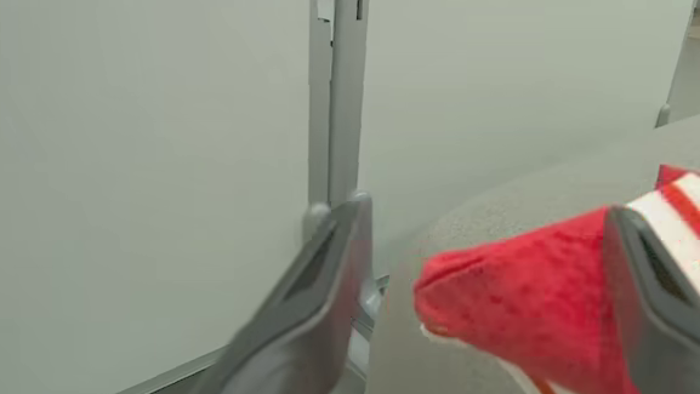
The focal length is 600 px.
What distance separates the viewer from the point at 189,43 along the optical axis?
60.2 cm

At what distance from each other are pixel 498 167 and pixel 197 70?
0.561m

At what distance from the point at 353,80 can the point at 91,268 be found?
34.7 centimetres

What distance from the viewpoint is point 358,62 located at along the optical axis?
28.87 inches

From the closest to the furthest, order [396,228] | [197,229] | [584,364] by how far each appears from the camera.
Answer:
[584,364], [197,229], [396,228]

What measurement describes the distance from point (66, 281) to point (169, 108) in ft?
0.623

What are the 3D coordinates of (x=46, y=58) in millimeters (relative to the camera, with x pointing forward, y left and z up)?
(533, 243, 113)

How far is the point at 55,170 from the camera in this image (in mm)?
572

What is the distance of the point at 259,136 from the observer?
27.13 inches

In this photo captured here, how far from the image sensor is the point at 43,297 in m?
0.608

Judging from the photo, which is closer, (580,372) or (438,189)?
(580,372)

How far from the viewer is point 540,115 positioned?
3.333ft

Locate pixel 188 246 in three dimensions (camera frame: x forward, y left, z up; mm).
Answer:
(685, 169, -53)

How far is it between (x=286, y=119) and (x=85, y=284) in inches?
10.33

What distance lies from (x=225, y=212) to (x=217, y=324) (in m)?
0.145

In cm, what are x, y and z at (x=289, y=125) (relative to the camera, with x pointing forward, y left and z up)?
(70.8, 6.6, 8.3)

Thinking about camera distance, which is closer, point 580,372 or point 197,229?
point 580,372

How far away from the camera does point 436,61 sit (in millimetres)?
812

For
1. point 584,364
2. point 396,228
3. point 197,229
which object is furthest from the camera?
point 396,228

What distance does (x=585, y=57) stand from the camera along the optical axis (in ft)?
3.401

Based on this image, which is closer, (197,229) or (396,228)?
(197,229)

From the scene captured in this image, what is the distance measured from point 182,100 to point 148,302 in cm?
22.2

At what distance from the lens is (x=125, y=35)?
1.848ft
